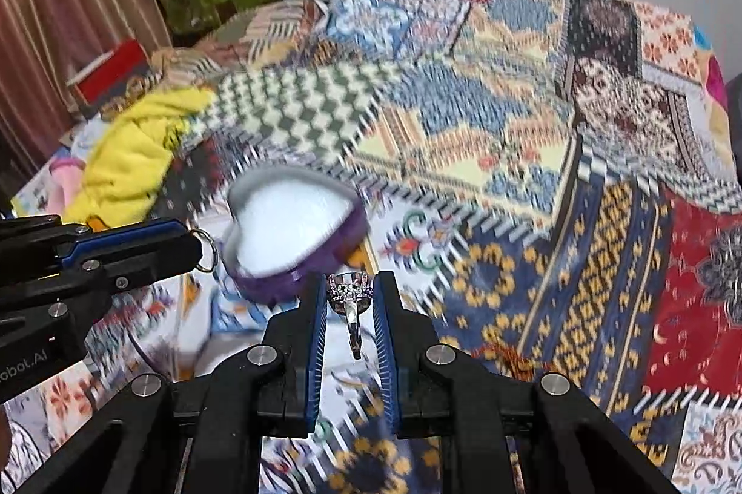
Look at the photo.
### Find the true width of the purple-rimmed jewelry box. In meters, please.
0.090

### Which of the purple-rimmed jewelry box and the yellow garment @ (128,164) is at the front, depth-wise?
purple-rimmed jewelry box

### how far is the yellow garment @ (128,164) from the purple-rimmed jewelry box @ (275,287) in real life
In meters, please.
0.385

